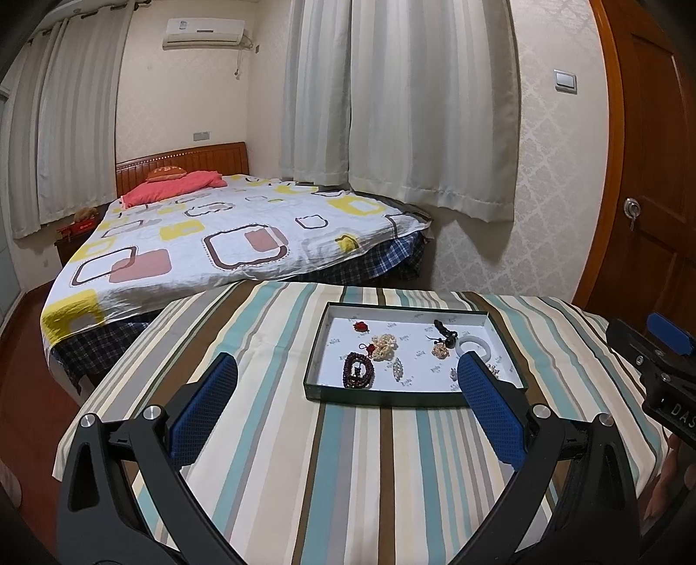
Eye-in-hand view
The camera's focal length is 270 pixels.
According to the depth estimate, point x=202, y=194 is 1.58 m from the camera.
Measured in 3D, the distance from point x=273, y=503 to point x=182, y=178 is 2.28 m.
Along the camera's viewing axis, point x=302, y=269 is 0.81 m out.
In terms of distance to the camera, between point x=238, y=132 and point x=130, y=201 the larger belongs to point x=238, y=132.
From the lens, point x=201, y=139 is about 2.09 m away.
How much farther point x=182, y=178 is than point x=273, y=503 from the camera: 1.56 m.
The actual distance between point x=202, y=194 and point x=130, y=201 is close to 0.67 m.
